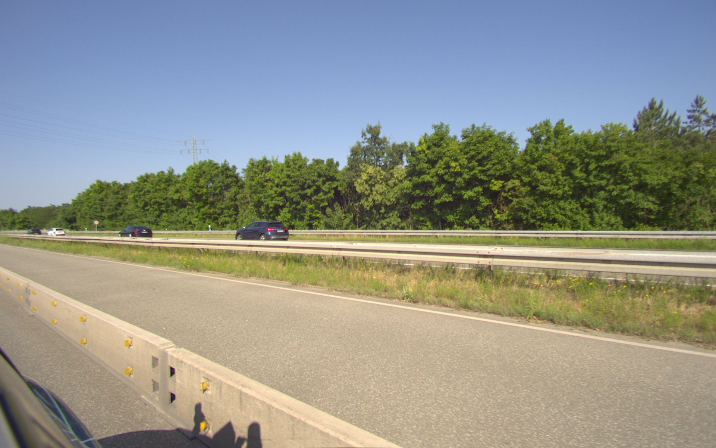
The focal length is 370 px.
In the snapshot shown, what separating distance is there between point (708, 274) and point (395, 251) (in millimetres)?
5349

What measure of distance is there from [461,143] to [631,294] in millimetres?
23309

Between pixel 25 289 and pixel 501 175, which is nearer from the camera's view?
pixel 25 289

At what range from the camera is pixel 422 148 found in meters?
27.4

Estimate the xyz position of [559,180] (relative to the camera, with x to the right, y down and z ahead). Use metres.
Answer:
(12.44, -2.45, 22.39)

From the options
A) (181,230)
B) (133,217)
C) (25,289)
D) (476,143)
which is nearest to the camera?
(25,289)

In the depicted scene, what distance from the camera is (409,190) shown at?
28136 mm

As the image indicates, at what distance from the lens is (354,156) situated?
32.2m

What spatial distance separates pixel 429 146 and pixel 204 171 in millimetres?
33519

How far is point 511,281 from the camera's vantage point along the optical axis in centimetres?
739

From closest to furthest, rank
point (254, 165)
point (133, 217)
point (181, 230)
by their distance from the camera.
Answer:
point (254, 165) < point (181, 230) < point (133, 217)

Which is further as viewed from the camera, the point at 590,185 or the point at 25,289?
the point at 590,185

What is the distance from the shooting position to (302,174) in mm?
36392

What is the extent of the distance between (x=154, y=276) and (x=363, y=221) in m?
22.5

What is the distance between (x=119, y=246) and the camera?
68.6 feet

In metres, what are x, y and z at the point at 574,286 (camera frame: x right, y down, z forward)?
(3.93, 1.10, 6.59)

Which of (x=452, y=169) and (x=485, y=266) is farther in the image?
(x=452, y=169)

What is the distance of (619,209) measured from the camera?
22.8m

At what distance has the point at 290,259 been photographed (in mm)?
11357

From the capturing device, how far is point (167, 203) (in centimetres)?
5417

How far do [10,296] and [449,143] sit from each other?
80.5 ft

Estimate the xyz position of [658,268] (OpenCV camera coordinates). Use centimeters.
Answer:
(452, 65, 551)

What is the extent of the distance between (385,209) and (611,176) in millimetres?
15579
